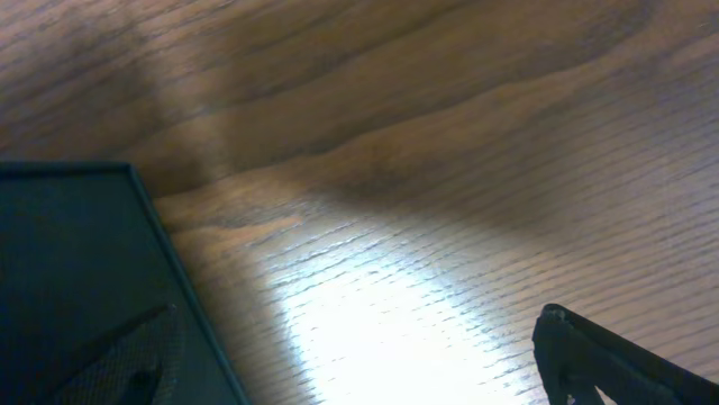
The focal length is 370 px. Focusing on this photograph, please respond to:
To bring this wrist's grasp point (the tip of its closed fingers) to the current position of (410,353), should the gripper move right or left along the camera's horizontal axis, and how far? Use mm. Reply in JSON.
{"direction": "right", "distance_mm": 22}

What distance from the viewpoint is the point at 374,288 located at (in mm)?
142

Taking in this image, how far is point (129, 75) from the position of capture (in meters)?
0.14

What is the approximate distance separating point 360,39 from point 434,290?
0.10m

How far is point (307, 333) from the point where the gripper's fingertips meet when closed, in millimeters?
57

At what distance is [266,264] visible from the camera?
0.14 m

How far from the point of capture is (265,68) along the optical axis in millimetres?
133

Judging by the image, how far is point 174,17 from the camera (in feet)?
0.44

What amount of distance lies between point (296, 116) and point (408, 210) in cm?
5.5

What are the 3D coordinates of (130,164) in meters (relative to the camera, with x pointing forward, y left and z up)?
(0.136, 0.085, 0.014)

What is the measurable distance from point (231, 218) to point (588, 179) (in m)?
0.13

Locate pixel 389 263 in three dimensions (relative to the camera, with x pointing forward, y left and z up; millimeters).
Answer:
(140, -13, -24)

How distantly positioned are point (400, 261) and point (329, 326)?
0.04 metres

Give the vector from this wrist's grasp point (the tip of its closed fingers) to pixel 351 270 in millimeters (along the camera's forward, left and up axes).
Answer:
(46, 2, 8)

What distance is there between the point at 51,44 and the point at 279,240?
0.374ft

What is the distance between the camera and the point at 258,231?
14.1cm

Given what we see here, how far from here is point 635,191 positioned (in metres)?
0.13

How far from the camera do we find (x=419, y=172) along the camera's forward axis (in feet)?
0.44

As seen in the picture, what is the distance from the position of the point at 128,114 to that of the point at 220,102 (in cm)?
3.7

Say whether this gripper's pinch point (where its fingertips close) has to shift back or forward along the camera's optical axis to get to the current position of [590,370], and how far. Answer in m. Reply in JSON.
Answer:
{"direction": "back", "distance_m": 0.024}

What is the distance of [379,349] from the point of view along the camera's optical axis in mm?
145

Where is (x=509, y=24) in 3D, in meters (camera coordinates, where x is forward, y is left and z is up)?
(0.127, -0.054, 0.062)
